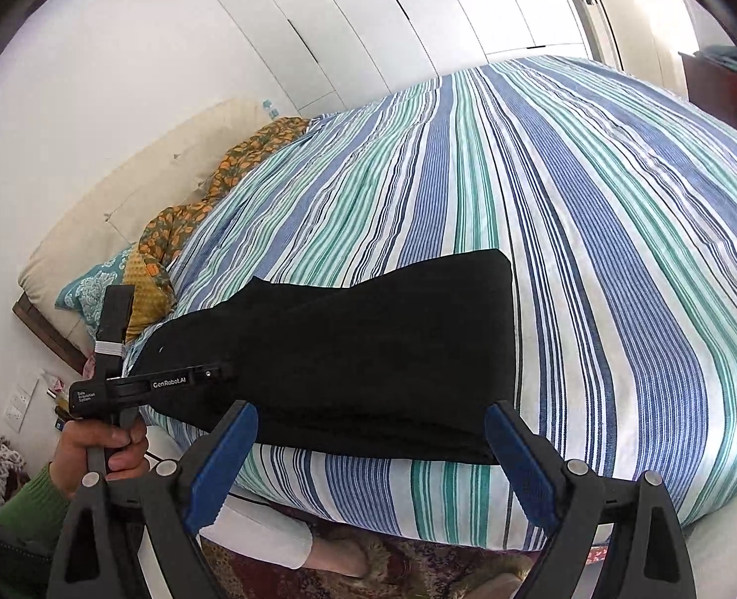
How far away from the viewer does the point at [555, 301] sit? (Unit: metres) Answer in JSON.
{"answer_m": 0.211}
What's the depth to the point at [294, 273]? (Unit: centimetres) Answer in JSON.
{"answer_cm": 46.5}
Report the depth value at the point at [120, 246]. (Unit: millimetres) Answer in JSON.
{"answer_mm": 838}
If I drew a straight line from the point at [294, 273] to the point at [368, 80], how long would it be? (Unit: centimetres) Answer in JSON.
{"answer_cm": 220.9}
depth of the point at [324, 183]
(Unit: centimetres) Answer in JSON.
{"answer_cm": 72.0}
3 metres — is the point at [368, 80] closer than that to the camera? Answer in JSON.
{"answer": true}
